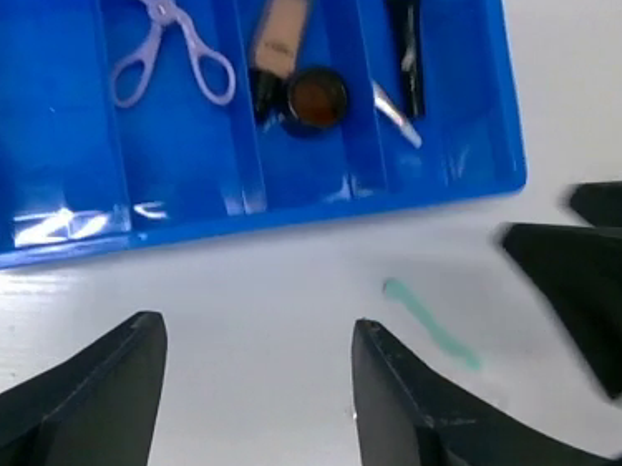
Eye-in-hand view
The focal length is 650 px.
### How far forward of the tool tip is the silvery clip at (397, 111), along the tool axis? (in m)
0.305

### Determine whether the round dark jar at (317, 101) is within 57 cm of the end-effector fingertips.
Yes.

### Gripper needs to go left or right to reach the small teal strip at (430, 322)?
right

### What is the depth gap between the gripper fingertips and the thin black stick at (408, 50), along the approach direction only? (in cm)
34.0

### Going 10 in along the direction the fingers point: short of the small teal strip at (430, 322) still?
No.

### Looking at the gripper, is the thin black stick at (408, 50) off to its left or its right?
right

